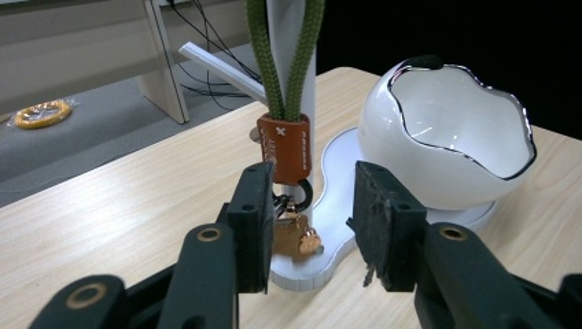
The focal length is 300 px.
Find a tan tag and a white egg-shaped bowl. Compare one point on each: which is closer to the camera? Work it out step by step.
Tan tag: pixel (286, 144), depth ≈ 14.2 cm
White egg-shaped bowl: pixel (445, 133), depth ≈ 28.3 cm
Compare the depths: 14.2 < 28.3
Answer: tan tag
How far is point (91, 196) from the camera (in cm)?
30.0
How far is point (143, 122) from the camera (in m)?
1.678
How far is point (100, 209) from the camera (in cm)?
28.5
